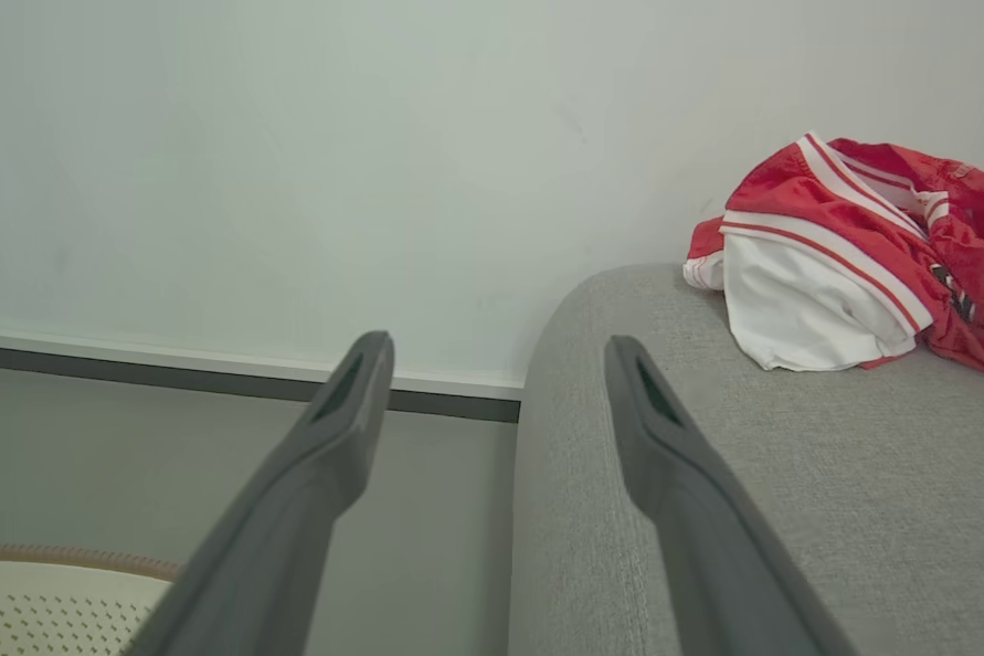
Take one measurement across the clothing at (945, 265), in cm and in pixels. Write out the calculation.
Actual size ≈ 12.5 cm
Endpoints: (935, 351), (959, 162)
Size in pixels = √((959 - 935)² + (351 - 162)²) = 191 px
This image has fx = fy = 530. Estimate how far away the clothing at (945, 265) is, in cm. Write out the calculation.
Distance = focal length × actual size / size in pixels = 530 × 12.5 / 191 = 34.7 cm
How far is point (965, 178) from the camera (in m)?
0.332
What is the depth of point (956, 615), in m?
0.199
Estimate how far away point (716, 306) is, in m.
0.402
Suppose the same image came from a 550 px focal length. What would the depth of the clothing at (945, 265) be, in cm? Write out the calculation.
Distance = focal length × actual size / size in pixels = 550 × 12.5 / 191 = 36.0 cm
